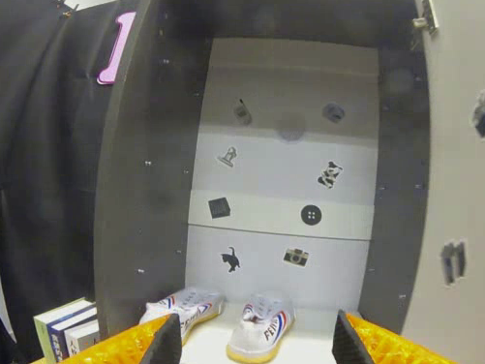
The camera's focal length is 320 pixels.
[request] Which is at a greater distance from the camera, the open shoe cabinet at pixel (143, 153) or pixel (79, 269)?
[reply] pixel (79, 269)
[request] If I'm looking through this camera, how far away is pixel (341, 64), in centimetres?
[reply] 57.4
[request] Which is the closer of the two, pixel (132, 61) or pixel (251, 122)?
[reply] pixel (132, 61)
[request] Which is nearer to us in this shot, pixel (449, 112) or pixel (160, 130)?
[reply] pixel (449, 112)
